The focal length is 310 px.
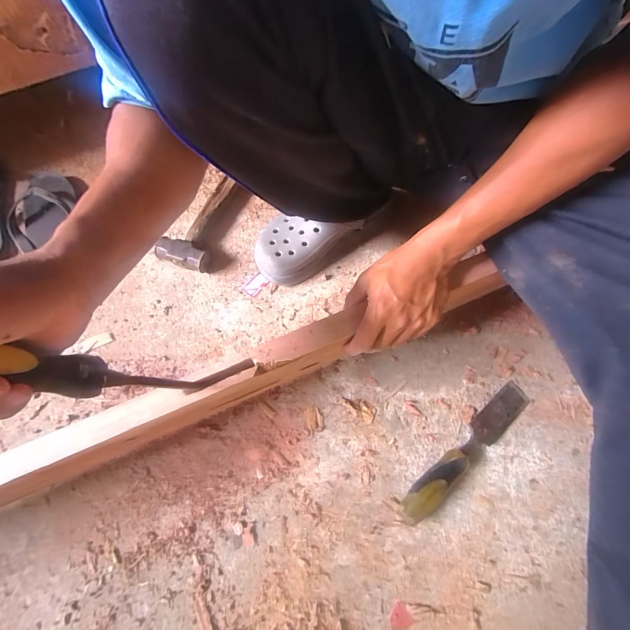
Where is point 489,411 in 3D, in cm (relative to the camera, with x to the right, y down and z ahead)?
(24.2, 13.5, 43.6)

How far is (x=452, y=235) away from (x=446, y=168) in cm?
8.9

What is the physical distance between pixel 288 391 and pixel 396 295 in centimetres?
23.1

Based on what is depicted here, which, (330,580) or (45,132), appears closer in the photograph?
(330,580)

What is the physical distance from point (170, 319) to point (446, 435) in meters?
0.46

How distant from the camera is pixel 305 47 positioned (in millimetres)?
191

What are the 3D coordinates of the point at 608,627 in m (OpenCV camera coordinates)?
(0.323, 0.344, 0.345)

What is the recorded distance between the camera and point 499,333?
0.49m

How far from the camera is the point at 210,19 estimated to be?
15.6cm

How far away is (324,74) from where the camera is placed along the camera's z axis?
211 mm

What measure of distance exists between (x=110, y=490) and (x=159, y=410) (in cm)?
20.8

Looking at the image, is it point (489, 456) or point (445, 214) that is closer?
point (445, 214)

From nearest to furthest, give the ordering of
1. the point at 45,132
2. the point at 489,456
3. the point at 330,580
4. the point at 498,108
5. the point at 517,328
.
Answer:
1. the point at 498,108
2. the point at 330,580
3. the point at 489,456
4. the point at 517,328
5. the point at 45,132

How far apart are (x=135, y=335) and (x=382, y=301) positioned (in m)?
0.41

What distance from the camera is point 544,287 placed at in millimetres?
332

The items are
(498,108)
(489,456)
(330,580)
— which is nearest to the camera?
(498,108)

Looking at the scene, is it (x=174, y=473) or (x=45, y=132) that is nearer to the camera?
(x=174, y=473)

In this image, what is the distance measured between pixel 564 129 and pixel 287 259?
0.35 metres

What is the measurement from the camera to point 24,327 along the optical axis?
0.18 meters

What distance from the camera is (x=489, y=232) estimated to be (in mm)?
309

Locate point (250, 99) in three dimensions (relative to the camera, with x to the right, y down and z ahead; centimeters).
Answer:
(-4.1, -13.5, 19.7)

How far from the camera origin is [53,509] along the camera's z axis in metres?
0.42

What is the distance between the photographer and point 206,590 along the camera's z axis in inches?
15.23
